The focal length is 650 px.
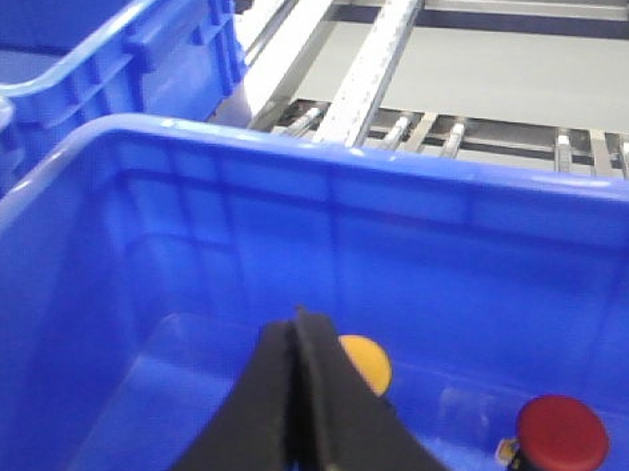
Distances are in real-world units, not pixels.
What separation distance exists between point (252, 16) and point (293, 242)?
519mm

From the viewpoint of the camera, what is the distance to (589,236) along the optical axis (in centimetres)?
29.3

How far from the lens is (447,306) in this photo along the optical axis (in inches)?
13.96

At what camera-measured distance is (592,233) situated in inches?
11.50

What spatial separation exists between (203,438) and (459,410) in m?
0.324

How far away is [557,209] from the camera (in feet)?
0.946

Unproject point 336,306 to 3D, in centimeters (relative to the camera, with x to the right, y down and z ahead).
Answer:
(1.3, 4.1, 38.5)

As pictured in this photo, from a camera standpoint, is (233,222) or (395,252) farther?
(233,222)

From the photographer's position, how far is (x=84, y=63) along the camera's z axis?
40.9 cm

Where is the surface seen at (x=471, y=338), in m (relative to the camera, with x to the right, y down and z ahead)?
(0.085, 0.056, 0.365)

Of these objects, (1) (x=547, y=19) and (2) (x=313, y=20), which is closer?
(2) (x=313, y=20)

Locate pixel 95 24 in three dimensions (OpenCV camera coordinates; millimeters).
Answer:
(-236, -227, 685)

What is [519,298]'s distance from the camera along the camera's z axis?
0.333 metres

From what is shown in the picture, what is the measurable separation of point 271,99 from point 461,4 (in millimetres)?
383

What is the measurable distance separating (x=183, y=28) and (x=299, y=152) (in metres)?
0.248

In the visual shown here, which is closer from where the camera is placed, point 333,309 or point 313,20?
point 333,309

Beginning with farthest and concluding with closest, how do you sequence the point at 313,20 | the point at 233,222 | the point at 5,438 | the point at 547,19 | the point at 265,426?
the point at 547,19 → the point at 313,20 → the point at 233,222 → the point at 5,438 → the point at 265,426

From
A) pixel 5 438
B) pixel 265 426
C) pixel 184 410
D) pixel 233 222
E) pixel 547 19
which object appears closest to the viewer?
pixel 265 426

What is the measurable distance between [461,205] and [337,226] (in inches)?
2.64

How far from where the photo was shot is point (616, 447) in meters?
0.360

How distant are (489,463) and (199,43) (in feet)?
1.305

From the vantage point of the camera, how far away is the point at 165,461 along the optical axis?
0.374 metres

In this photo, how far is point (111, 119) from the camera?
1.137 feet
